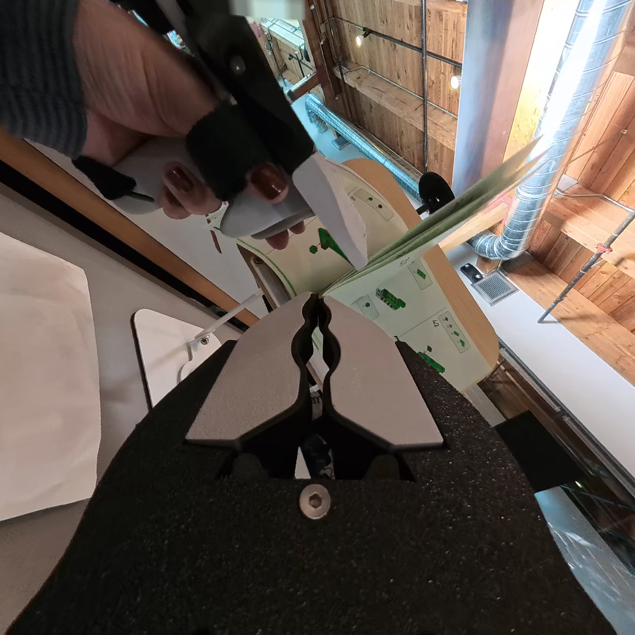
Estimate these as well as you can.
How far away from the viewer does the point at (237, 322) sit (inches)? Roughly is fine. About 23 inches from the camera.
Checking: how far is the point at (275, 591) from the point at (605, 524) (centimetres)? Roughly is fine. My estimate is 431 centimetres.
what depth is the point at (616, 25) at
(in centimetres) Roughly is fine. 125 centimetres or so.
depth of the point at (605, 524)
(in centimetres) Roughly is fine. I'd estimate 261 centimetres.
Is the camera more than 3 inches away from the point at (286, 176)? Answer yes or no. yes
